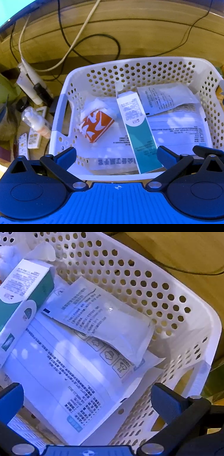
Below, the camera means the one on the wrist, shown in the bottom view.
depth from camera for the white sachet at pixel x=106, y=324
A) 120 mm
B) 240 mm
B
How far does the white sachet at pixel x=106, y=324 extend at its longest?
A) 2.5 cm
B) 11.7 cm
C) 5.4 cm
B
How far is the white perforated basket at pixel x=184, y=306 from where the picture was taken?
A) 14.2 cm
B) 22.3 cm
B
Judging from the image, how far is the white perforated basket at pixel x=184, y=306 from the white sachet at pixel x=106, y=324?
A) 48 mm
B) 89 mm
B
